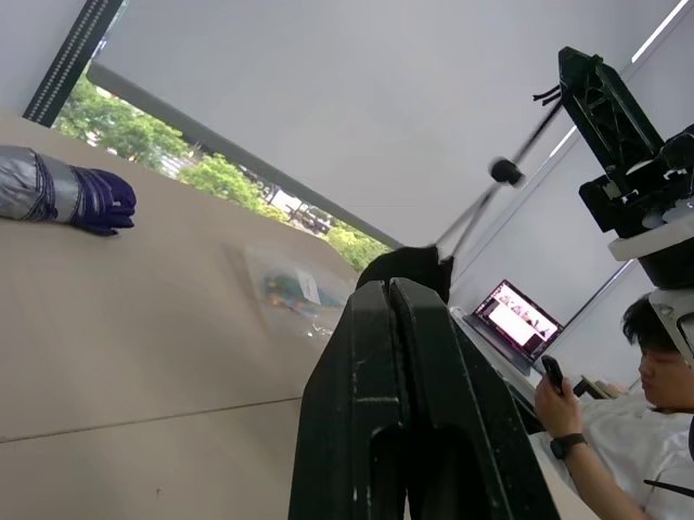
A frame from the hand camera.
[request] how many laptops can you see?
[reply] there's one laptop.
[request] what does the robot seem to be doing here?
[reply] it seems to be getting ready to handle the items on the beige surface, though the gripper isn't clearly holding anything yet.
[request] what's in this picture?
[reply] a tilted view from a robot gripper shows a beige surface with a rolled-up grey and purple bundle and a clear plastic bag, with a window, a laptop, a robot arm and a person holding a phone around it.
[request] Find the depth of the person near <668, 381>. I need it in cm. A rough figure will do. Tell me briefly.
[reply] Approximately 91 centimeters.
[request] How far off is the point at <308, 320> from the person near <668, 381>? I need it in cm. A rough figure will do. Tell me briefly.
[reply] ~87 centimeters
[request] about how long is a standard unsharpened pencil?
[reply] it's about 19 cm, or 7.5 inches, long.
